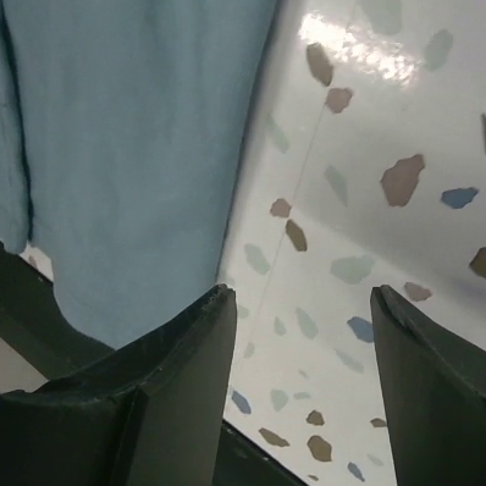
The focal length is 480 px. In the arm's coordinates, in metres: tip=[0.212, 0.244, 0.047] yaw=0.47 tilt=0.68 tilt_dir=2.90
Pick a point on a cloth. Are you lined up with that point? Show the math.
Cloth: at (138, 32)
Where the gripper would land if lowered straight down: (355, 247)
Offset right in the picture ≈ -0.096 m
Offset up in the picture ≈ 0.072 m
Picture right, in the arm's axes = (cos(yaw), sin(yaw)) = (cos(0.47), sin(0.47)) = (0.892, 0.453)
Picture up, in the arm's axes = (-sin(yaw), cos(yaw)) = (-0.453, 0.892)
Move = offset right * picture right + offset up * picture up = -0.096 * (0.892, 0.453) + 0.072 * (-0.453, 0.892) = (-0.118, 0.021) m
New position = tip + move = (0.212, 0.244) + (-0.118, 0.021) = (0.094, 0.265) m
Length of the move = sqrt((-0.118)^2 + 0.021^2) = 0.120 m
Lined up (within 0.02 m)? 0.120 >= 0.02, so no
